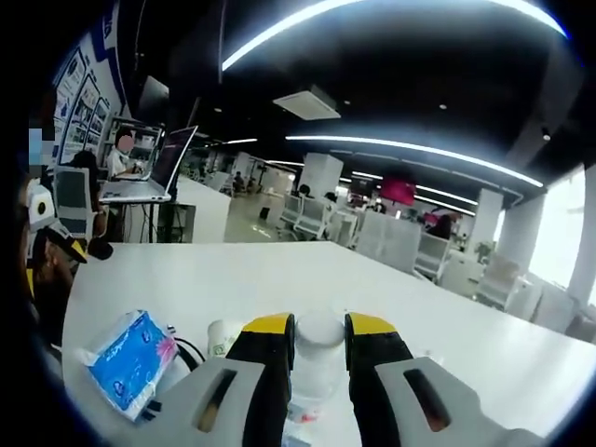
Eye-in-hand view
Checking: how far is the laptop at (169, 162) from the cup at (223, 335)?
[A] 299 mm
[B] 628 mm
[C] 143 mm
B

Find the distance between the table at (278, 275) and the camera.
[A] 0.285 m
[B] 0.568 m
B

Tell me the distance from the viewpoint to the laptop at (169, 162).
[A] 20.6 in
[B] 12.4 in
A

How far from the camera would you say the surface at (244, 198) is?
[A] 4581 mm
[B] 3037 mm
A

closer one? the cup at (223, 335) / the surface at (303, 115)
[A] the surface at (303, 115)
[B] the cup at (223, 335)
B

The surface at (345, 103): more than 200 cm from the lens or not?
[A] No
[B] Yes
B

